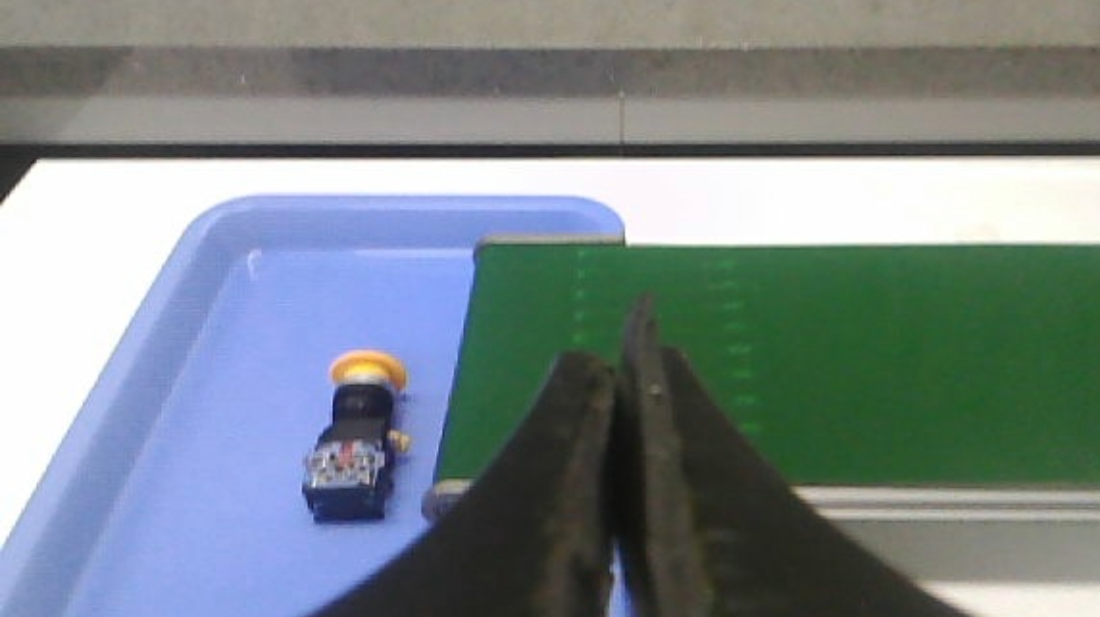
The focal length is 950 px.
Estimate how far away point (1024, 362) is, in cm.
42.9
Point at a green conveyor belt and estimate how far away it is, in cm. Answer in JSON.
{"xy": [874, 366], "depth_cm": 42.8}
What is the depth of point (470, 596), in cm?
6.1
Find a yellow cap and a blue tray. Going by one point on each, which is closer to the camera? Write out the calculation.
Yellow cap: pixel (360, 362), depth ≈ 47.9 cm
Blue tray: pixel (164, 544), depth ≈ 42.8 cm
Compare the depths: 42.8 < 47.9
Closer to the camera: blue tray
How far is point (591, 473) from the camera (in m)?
0.083
